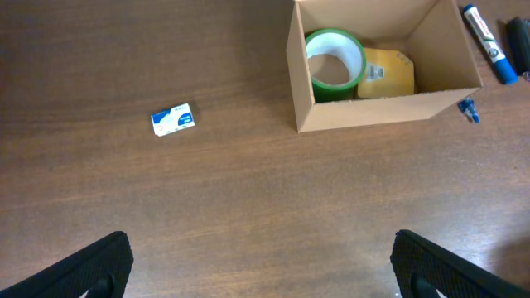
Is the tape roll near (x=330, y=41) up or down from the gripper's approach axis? up
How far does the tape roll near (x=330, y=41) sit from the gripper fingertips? ~34.4 centimeters
